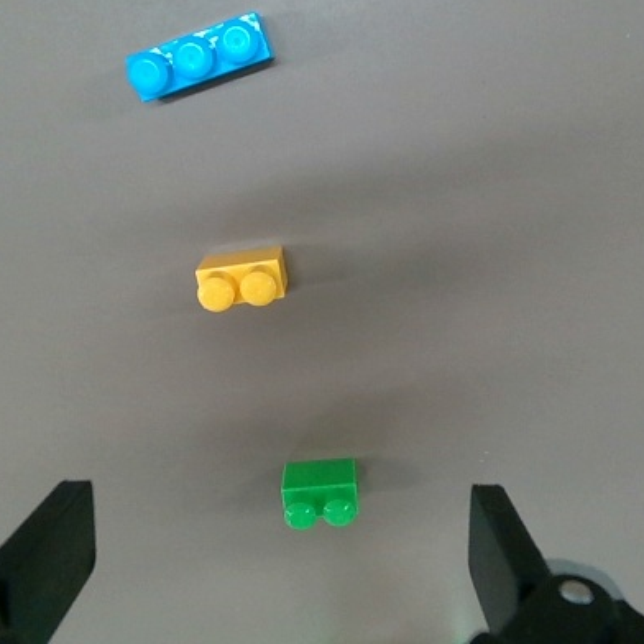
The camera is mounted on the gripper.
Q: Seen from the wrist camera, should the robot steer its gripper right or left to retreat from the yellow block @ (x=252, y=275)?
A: right
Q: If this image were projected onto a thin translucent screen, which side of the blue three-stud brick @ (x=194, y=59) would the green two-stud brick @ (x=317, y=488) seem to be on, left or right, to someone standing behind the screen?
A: left
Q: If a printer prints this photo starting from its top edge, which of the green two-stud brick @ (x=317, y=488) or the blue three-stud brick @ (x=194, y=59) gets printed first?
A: the blue three-stud brick
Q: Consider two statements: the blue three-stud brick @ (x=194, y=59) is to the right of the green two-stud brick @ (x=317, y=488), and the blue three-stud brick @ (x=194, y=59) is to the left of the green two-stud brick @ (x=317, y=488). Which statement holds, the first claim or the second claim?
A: the second claim
